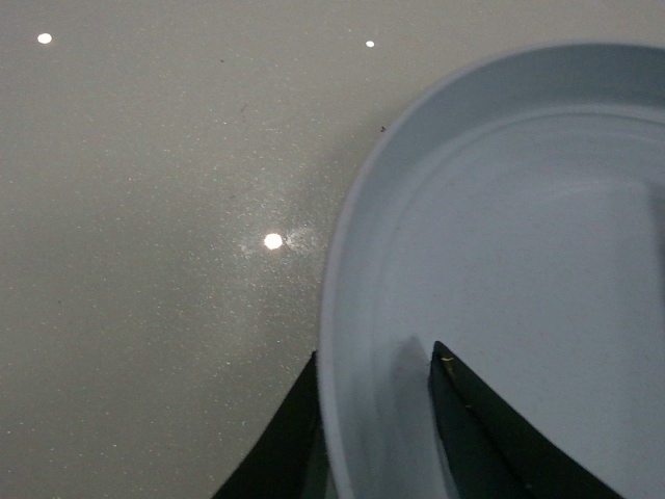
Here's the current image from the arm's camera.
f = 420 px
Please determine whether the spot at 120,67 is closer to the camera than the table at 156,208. no
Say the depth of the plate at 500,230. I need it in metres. 0.124 m
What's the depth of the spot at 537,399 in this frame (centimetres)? 10.7 cm
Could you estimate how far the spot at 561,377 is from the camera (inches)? 4.3 in
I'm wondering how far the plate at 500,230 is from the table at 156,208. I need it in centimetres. 10.6 cm
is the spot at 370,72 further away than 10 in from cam no
